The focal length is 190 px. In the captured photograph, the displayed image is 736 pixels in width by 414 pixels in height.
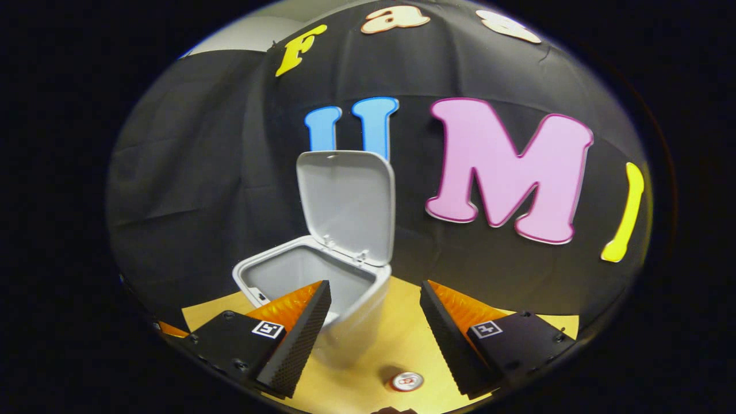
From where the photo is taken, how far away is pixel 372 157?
22.5cm

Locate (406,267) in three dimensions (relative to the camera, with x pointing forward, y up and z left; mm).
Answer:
(541, -196, -113)

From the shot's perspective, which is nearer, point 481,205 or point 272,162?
point 481,205

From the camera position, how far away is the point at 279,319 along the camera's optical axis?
7.9 cm

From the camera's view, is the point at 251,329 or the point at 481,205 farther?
the point at 481,205

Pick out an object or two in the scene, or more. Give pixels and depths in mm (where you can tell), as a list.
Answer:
- bin (351,311): 197 mm
- pop can (406,381)

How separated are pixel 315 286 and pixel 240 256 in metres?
0.92

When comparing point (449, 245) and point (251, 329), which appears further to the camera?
point (449, 245)

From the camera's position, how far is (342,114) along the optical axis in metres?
0.46

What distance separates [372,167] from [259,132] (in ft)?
2.21

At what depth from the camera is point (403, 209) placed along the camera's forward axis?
0.47m

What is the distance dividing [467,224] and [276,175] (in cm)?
67.2

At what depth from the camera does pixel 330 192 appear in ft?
0.95

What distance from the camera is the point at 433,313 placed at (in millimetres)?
101

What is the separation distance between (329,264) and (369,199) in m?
0.20

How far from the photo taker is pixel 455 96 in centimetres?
28.8

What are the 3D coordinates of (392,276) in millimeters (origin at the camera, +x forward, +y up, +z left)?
(644, -273, -82)

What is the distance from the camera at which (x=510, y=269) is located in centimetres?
33.9
